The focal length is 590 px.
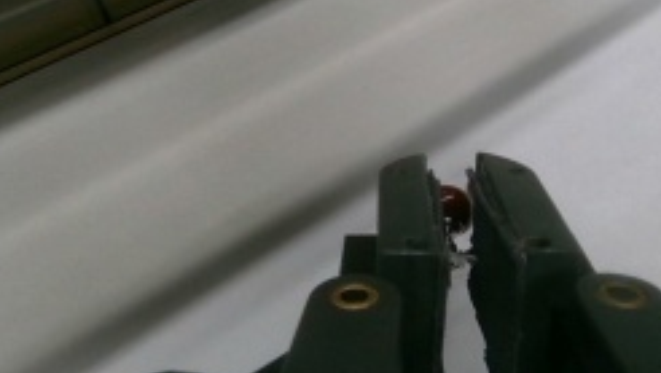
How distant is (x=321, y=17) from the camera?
16.9cm

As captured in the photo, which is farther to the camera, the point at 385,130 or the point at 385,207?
the point at 385,130

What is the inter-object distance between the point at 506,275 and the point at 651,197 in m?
0.08

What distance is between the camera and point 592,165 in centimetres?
14.2

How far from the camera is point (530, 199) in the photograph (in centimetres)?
8.8

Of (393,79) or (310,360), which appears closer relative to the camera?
(310,360)

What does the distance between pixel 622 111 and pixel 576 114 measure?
0.51 inches

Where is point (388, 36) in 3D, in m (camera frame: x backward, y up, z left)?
(-0.165, 0.043, -0.017)

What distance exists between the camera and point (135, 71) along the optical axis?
0.529ft

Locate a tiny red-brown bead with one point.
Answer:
(455, 205)

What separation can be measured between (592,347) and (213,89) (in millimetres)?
120

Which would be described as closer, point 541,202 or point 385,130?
point 541,202

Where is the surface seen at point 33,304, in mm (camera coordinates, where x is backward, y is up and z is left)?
(-132, -25, 63)

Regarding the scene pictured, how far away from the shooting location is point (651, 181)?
5.49 inches

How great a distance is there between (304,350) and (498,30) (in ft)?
0.42

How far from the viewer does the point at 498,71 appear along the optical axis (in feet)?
0.52

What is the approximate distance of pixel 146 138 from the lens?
15.1 cm

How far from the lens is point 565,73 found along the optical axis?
157 millimetres
